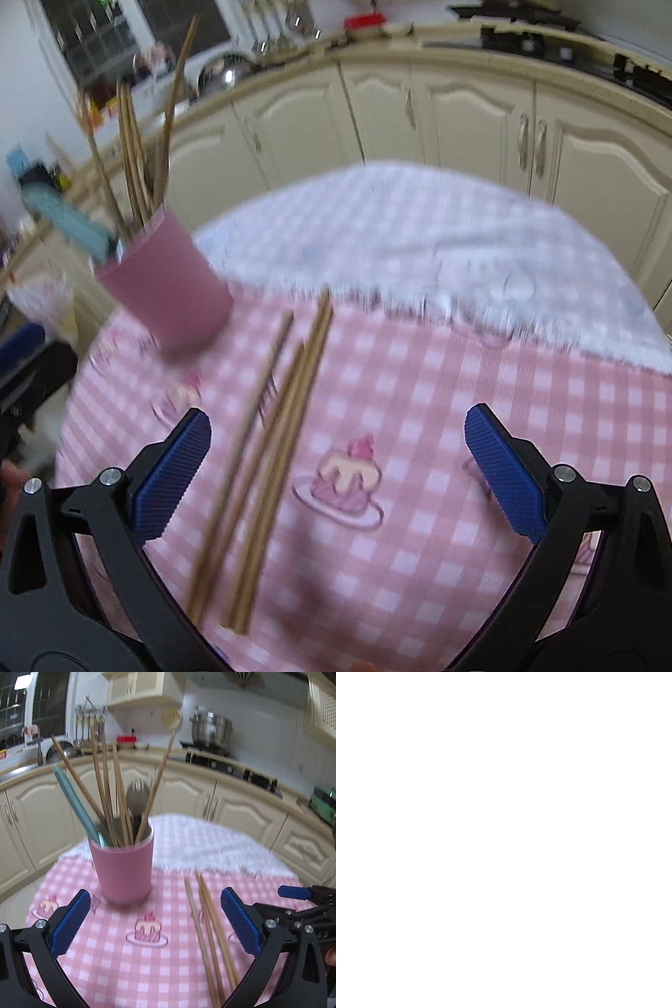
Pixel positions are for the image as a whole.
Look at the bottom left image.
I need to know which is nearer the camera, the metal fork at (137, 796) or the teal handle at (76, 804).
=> The teal handle
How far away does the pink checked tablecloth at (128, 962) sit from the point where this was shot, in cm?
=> 15.0 cm
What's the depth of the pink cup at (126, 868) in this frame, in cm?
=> 17.3 cm
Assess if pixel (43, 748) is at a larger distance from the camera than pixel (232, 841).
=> Yes
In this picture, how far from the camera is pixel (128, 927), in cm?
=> 19.0 cm
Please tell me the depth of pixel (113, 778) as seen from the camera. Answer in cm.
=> 117.2 cm
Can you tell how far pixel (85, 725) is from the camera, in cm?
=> 114.9 cm
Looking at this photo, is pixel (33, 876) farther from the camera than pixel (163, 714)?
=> No
